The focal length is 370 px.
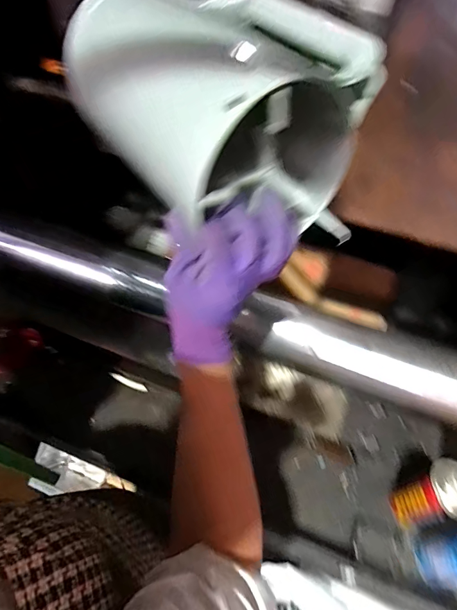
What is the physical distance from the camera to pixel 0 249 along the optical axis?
749mm

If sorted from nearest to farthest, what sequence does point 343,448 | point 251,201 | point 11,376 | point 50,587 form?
point 50,587 → point 251,201 → point 343,448 → point 11,376

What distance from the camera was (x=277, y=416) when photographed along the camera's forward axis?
73.3 cm

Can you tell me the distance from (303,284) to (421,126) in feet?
2.629

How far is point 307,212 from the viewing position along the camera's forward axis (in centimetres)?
35.4

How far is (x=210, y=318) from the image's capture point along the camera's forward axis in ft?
1.058

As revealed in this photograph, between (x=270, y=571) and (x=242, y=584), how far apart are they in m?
0.498

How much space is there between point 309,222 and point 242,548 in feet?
1.008

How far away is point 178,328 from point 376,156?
0.357 m

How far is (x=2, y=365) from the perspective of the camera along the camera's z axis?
818 mm

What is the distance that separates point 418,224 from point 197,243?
40.1 centimetres

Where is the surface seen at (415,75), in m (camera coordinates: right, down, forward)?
(0.202, -0.245, 0.396)

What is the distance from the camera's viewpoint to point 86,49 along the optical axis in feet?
1.203

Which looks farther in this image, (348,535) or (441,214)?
(348,535)

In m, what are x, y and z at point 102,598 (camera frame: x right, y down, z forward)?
(-0.083, 0.197, 0.239)

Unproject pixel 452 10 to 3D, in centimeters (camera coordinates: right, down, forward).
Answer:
(21.3, -27.6, 34.9)

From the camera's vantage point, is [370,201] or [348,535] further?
[348,535]

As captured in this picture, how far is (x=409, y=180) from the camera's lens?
1.640 feet

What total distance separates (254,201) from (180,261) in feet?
0.272

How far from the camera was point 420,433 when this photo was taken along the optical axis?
2.384 ft

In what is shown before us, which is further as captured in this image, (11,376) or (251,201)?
(11,376)

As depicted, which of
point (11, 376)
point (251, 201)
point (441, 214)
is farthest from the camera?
point (11, 376)

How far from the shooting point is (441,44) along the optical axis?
37.3 centimetres
